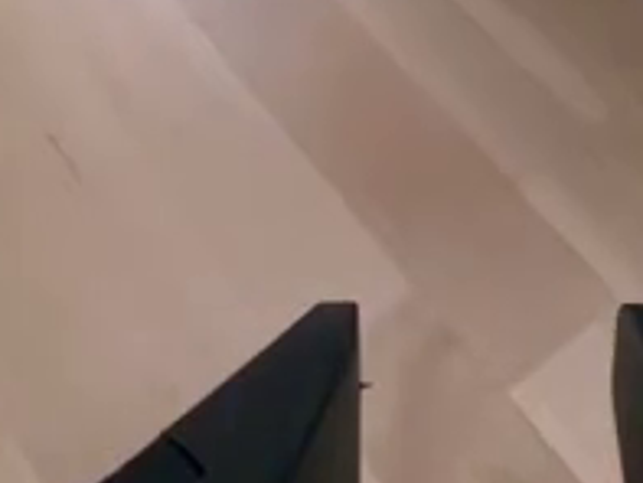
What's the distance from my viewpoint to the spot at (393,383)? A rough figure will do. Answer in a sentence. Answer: The spot at (393,383) has a depth from the camera of 14 in.
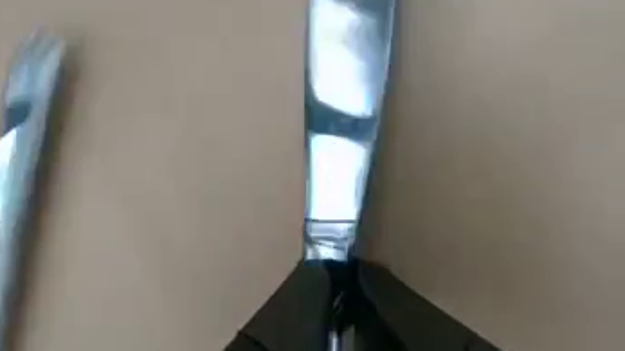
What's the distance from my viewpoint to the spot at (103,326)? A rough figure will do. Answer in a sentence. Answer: The spot at (103,326) has a depth from the camera of 5 in.
